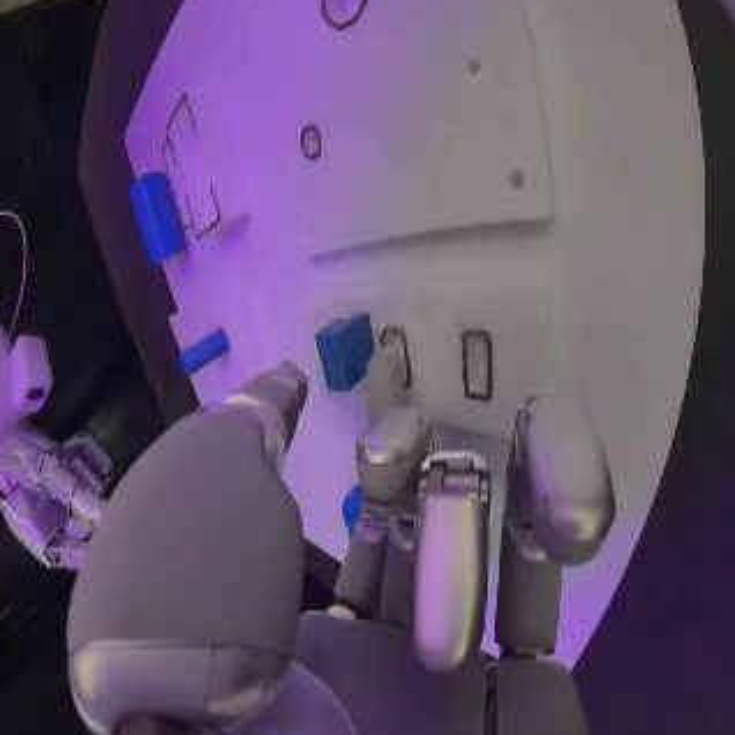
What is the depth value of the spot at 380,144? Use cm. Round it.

11 cm

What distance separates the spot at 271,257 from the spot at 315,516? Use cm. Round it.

19 cm

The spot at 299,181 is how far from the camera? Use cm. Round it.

14 cm

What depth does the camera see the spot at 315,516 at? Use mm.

277 mm

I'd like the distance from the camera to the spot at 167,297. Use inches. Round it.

13 in

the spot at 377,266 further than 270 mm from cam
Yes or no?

No

